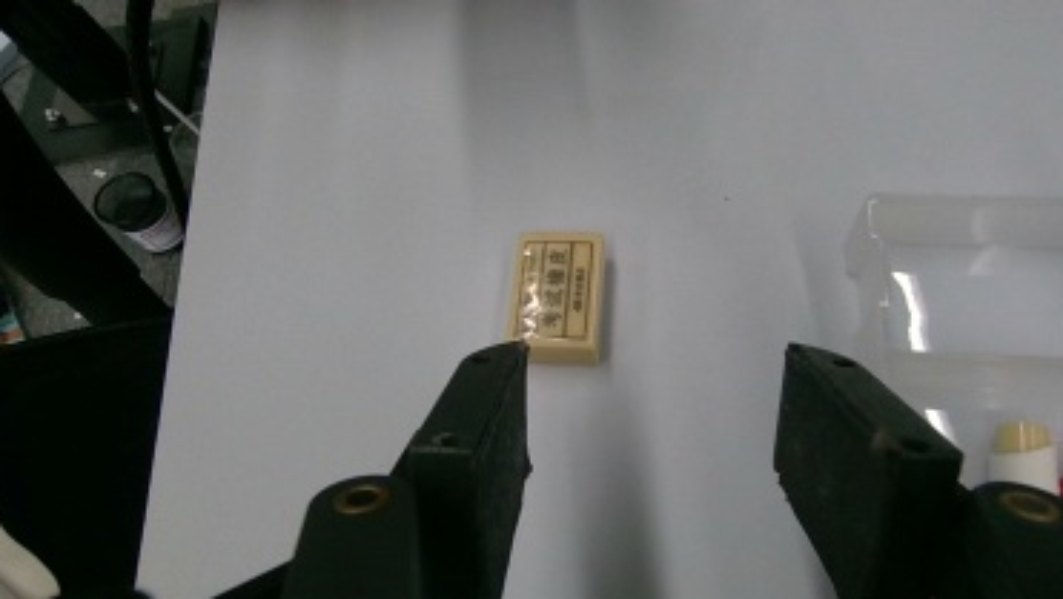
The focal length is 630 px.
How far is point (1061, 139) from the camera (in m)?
0.18
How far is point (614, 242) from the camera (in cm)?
17.7
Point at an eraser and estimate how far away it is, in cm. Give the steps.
Pixel: (560, 296)
Edge pixels: (553, 363), (560, 234)
Size in pixels = √((560 − 553)² + (363 − 234)²) = 129 px
Actual size ≈ 3.4 cm
Depth = focal length × actual size ÷ size in pixels = 630 × 3.4 ÷ 129 = 16.6 cm
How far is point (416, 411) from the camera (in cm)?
16.1
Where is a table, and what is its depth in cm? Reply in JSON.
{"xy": [342, 173], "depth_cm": 19.3}
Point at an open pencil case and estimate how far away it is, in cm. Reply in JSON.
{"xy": [1018, 288], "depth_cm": 16.3}
